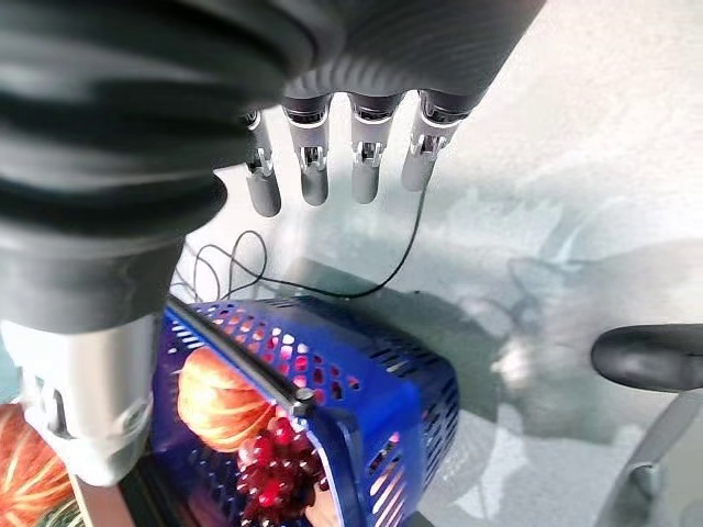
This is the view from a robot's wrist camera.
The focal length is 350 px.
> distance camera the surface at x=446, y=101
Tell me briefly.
The depth is 110 millimetres.
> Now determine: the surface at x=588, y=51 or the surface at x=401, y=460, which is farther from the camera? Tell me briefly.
Farther: the surface at x=588, y=51
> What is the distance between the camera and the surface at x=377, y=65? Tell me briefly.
Estimated at 77 millimetres.
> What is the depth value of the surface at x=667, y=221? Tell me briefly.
Roughly 411 millimetres.
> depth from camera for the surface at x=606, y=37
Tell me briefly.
Approximately 431 millimetres.
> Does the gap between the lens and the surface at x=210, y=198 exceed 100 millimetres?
No.
